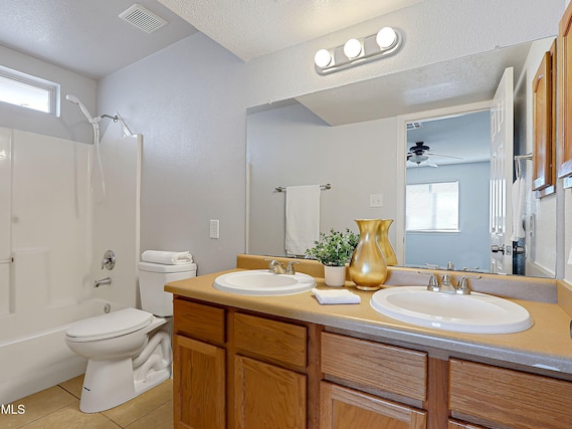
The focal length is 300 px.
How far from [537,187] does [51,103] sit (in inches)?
134

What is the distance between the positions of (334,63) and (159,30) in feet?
4.37

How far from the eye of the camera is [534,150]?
1194mm

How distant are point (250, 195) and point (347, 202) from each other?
24.2 inches

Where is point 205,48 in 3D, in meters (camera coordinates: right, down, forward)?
(-0.56, -1.15, 2.07)

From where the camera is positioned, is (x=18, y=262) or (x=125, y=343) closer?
(x=125, y=343)

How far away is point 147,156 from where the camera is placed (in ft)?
7.84

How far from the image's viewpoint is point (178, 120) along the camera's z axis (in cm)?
221

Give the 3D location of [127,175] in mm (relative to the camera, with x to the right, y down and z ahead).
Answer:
(-1323, -327, 2469)

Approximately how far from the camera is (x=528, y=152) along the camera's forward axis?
121 centimetres

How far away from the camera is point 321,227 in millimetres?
1660

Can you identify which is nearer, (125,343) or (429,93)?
(429,93)

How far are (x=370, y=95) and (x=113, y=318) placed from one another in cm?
201

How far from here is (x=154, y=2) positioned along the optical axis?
1786 millimetres

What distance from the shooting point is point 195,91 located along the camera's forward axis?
212 cm

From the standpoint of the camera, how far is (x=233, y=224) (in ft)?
6.33

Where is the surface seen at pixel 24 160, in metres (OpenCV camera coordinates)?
(-2.01, -0.42, 2.26)

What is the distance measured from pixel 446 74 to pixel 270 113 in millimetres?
920

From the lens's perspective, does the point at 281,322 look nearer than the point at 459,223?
Yes

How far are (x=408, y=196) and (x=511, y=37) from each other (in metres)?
0.72

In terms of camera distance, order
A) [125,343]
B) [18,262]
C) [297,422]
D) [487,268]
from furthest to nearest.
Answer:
1. [18,262]
2. [125,343]
3. [487,268]
4. [297,422]

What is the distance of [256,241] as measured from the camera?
185cm

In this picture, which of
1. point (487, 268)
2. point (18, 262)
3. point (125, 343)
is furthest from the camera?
point (18, 262)
